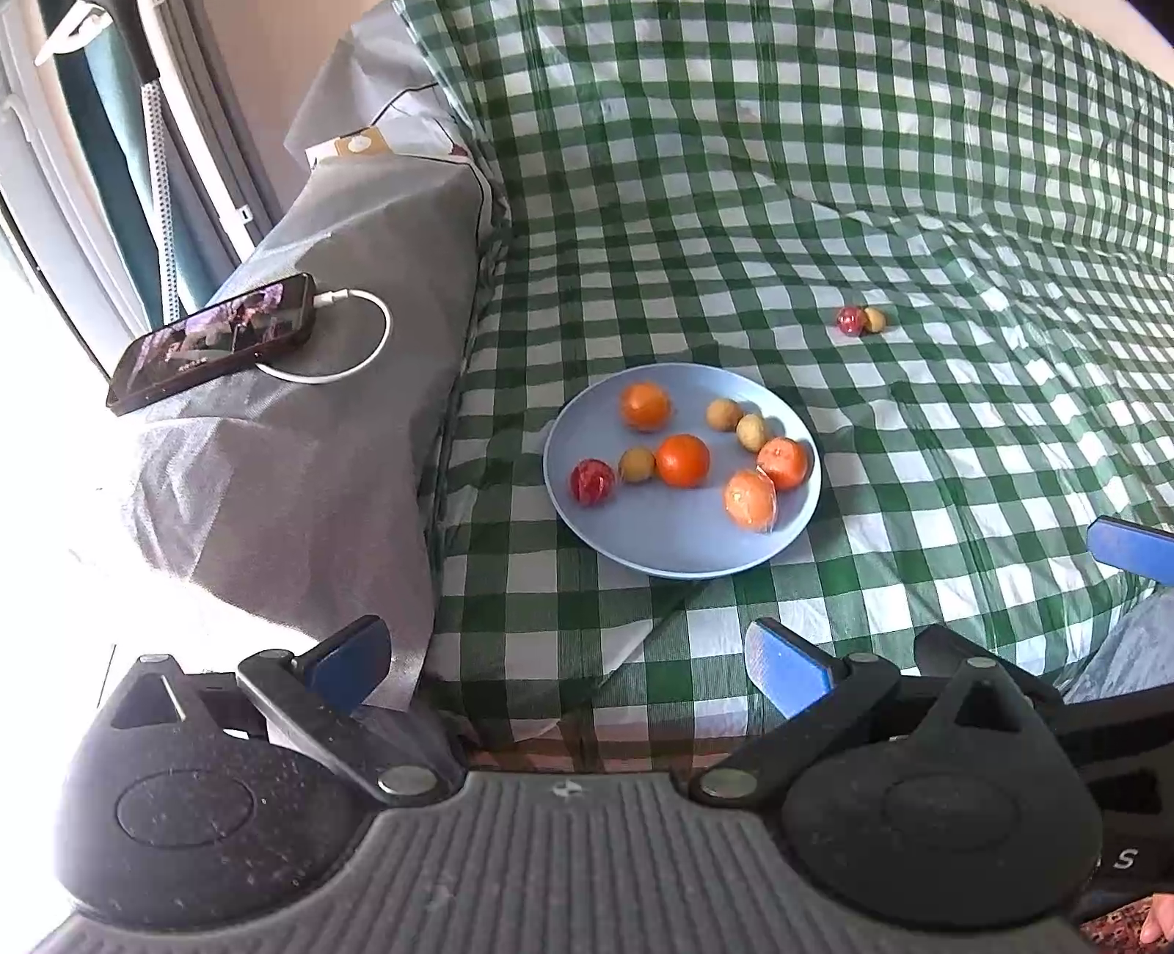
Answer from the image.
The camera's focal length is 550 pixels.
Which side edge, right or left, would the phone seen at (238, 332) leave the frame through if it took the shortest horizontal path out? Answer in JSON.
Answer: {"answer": "left"}
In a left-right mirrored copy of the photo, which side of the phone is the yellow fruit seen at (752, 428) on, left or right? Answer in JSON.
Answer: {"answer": "left"}
